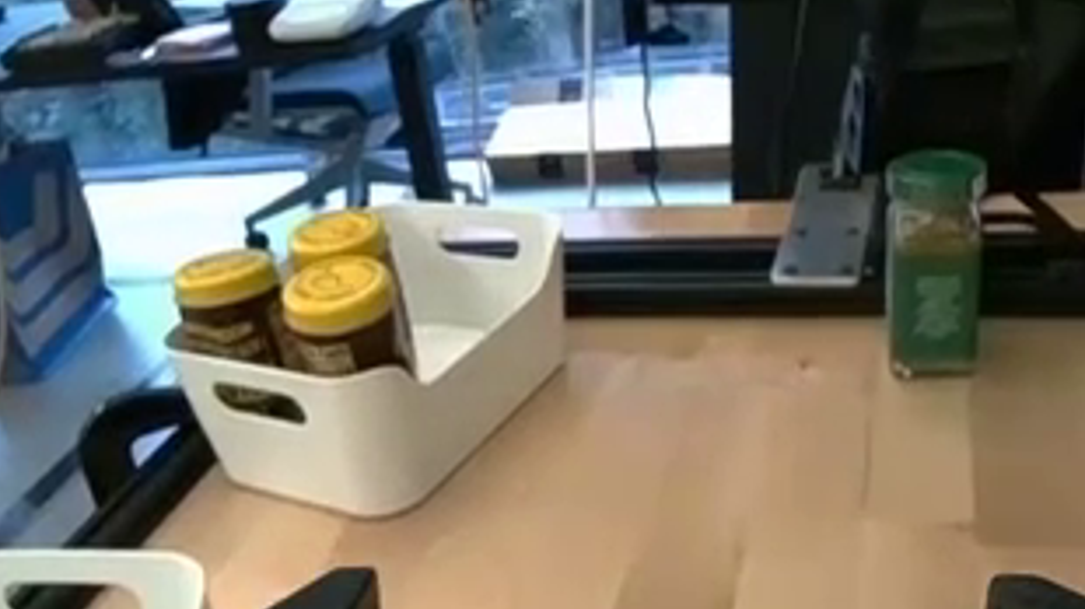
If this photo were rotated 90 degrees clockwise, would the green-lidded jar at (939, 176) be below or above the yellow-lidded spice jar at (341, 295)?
Below.
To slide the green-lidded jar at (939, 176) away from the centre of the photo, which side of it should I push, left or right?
Left.
